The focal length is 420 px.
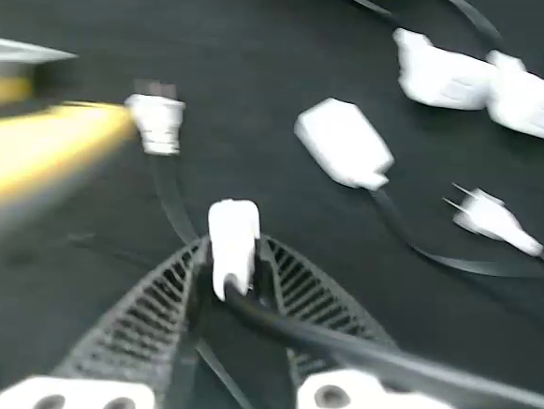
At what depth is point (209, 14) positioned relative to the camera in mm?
326

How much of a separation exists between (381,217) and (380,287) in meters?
0.04

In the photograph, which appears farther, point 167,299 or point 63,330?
point 63,330

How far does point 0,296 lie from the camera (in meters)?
0.24

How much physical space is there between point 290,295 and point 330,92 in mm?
221

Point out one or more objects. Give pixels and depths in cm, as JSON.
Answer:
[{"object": "loose two-prong plug", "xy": [157, 123], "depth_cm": 28.1}, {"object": "white outlet socket", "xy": [232, 235], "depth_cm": 12.9}]

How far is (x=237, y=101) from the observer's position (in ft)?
0.97

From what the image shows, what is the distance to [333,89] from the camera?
300mm

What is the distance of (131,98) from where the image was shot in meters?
0.29

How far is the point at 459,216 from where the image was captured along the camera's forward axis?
0.27m

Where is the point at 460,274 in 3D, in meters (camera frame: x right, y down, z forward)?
(0.110, 0.041, 0.252)

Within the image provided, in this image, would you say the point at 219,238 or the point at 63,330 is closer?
the point at 219,238

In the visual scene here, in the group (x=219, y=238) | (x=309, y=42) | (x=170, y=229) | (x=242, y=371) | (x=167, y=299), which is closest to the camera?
(x=167, y=299)

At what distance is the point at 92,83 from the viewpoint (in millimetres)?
298

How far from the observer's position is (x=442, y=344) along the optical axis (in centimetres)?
23.7

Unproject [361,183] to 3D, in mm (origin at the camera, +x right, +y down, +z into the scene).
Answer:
(56, -13, 264)

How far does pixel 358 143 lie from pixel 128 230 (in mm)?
151

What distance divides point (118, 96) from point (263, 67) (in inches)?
4.13
